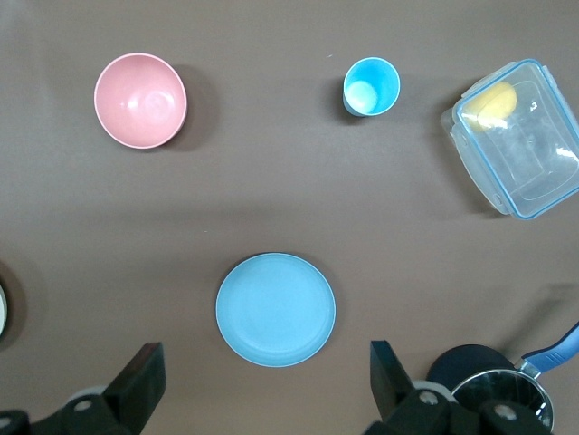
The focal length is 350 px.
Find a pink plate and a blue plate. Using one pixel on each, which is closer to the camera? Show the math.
Pink plate: pixel (139, 92), depth ≈ 54.2 cm
Blue plate: pixel (276, 304), depth ≈ 60.0 cm
Depths: 54.2 < 60.0
Answer: pink plate
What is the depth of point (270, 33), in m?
0.540
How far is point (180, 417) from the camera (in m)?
0.636
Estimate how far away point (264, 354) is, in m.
0.604
